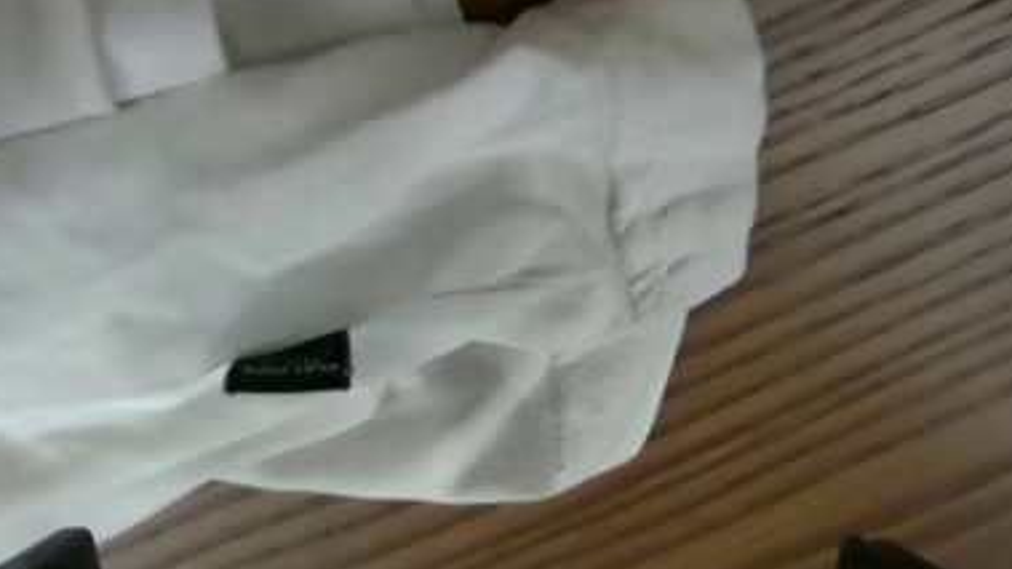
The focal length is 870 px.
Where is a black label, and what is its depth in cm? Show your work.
Location: (311, 367)
Edges: (229, 371), (348, 359)
Size in the image = sqrt((348 - 229)**2 + (371 - 359)**2) = 120 px
Actual size ~ 1.6 cm
Distance = focal length * actual size / size in the image = 870 * 1.6 / 120 = 11.6 cm
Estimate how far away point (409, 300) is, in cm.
11.9
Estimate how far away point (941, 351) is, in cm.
17.2
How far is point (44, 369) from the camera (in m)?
0.111
